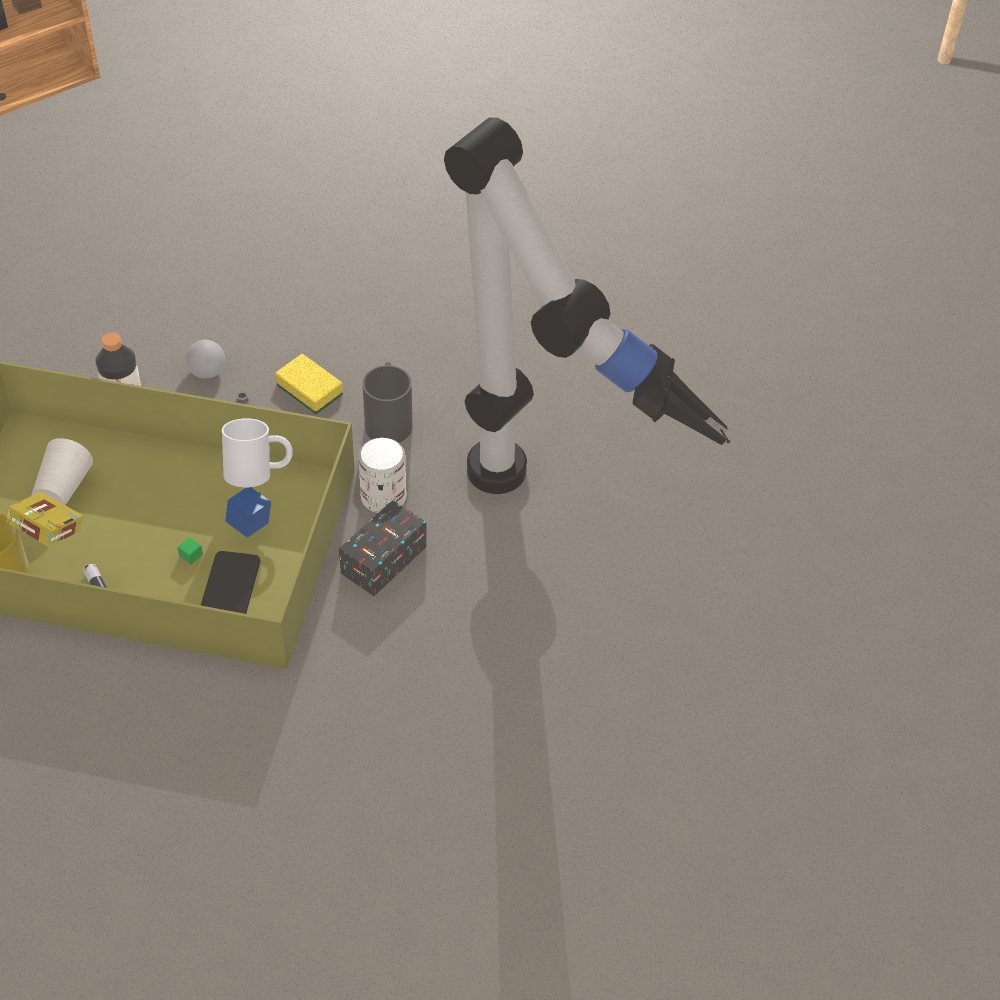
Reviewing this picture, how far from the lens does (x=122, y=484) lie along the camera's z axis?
283.9 centimetres

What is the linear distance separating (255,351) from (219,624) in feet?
2.12

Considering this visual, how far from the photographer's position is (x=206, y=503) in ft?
9.24

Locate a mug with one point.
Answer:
(387,403)

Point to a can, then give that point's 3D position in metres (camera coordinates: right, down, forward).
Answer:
(382, 473), at (-0.185, -0.042, 2.734)

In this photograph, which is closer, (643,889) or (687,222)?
(643,889)

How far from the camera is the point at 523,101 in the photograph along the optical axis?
349.3 centimetres

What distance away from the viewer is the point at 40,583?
2.58 m

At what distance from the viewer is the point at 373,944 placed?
2348 millimetres

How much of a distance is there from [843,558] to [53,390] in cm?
131.7

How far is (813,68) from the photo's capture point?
3.58 m

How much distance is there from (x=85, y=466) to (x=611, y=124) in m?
1.30

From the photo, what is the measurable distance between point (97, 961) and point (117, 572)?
64.7 cm

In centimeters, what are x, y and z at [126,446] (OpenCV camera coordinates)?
(-62.1, -8.9, 289.0)

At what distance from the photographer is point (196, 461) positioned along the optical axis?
2.87m

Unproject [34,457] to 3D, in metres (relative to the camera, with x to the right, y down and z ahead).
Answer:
(-0.768, -0.070, 2.870)

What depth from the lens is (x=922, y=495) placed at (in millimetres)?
2870

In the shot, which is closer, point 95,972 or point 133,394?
point 95,972

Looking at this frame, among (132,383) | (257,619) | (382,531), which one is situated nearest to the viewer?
(257,619)
